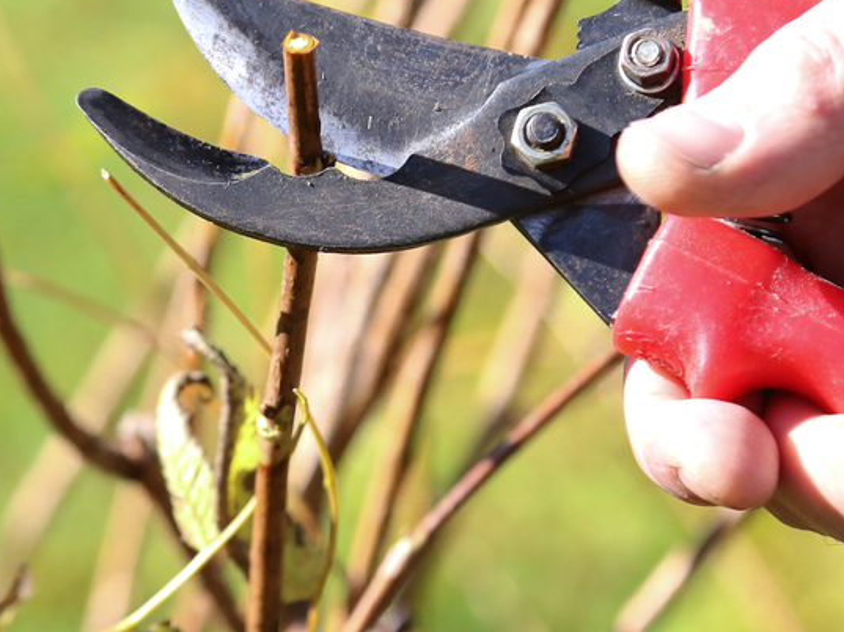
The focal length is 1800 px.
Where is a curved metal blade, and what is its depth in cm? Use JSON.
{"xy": [307, 197], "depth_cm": 25.0}
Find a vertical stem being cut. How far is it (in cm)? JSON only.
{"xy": [280, 400], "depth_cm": 20.4}
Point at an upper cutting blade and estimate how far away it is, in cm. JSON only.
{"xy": [354, 68], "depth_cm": 27.5}
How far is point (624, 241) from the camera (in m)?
0.275
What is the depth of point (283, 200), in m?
0.247
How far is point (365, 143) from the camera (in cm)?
27.4
